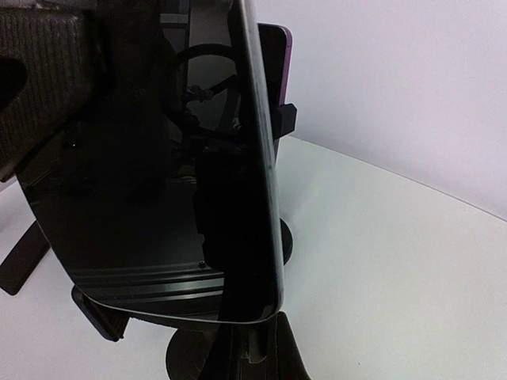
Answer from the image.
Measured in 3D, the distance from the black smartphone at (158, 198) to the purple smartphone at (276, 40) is 17.5 cm.
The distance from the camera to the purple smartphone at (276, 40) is 18.3 cm.
